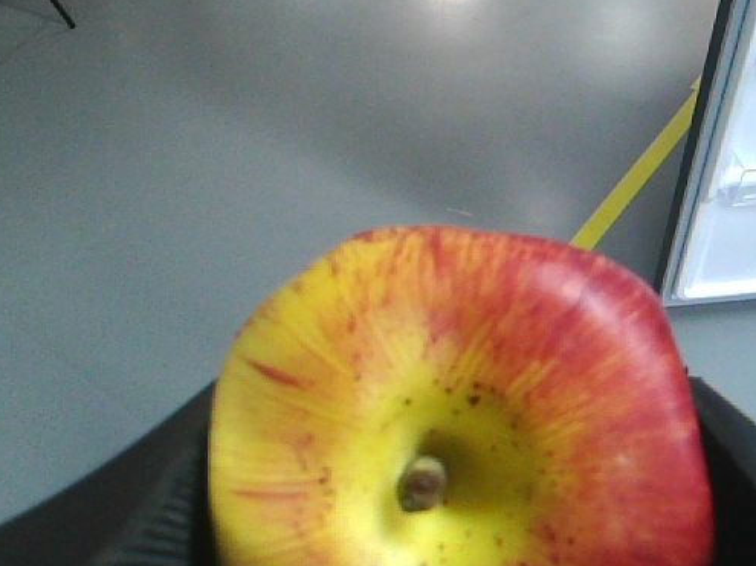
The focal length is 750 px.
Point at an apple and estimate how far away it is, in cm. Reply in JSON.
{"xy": [462, 430], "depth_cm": 9.7}
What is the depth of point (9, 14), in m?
2.580
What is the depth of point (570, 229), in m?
1.780
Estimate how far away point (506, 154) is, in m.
1.984
